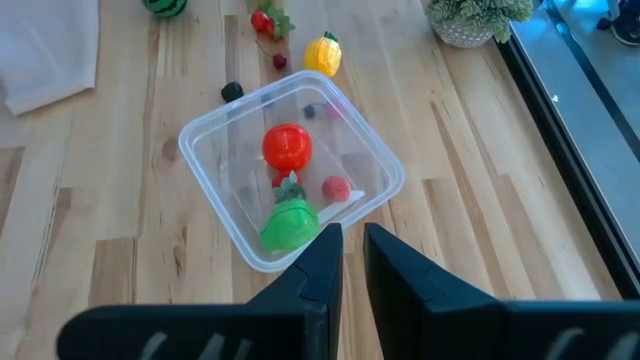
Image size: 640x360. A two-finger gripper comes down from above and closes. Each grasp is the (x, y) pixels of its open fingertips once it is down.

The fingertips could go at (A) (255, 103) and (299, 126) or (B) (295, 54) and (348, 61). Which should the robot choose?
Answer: B

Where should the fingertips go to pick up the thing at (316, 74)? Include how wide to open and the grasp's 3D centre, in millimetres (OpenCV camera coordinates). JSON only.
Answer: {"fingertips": [[298, 56], [338, 78]], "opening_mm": 63, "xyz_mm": [-6, -152, 432]}

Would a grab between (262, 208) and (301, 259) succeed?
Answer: Yes

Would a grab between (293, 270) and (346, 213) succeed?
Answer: No

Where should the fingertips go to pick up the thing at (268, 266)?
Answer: [[265, 204], [310, 256]]

